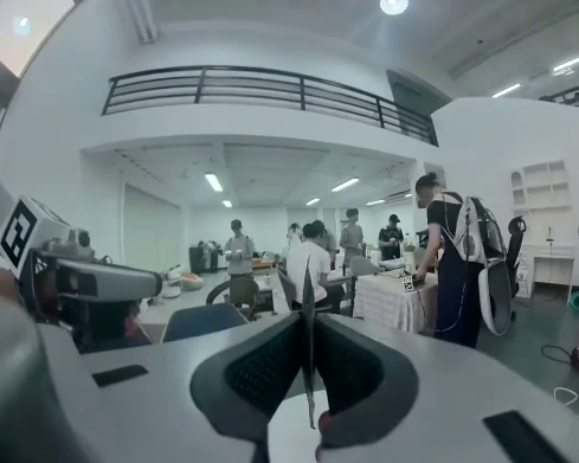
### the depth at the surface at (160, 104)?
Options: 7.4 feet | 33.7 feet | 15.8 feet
7.4 feet

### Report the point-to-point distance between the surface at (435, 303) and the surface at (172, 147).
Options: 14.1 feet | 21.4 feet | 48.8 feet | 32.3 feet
14.1 feet

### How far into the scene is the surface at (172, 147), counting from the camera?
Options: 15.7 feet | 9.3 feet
9.3 feet

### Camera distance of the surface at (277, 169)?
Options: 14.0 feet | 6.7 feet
14.0 feet

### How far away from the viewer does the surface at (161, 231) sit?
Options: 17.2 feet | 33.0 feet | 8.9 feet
17.2 feet

